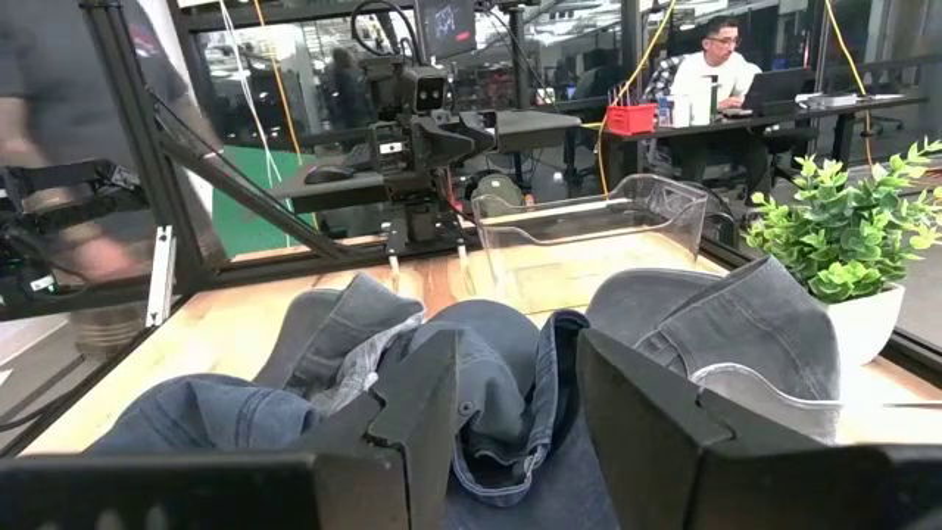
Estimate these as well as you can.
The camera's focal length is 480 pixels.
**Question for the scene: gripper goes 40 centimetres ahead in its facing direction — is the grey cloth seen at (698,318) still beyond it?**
no

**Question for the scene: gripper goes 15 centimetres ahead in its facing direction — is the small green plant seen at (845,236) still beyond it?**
yes

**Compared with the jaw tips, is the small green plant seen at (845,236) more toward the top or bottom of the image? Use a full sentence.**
The small green plant seen at (845,236) is nearer the top of the image than the jaw tips.

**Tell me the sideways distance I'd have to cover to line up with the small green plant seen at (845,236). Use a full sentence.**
The left-right offset of the small green plant seen at (845,236) with respect to the end effector is 24.2 centimetres to the right.

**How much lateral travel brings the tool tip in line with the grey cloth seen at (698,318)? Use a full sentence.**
To line the gripper up with the grey cloth seen at (698,318), it needs to move 15.9 centimetres to the right.

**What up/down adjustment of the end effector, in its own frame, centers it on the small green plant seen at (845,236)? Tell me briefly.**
Move 3.9 centimetres down.

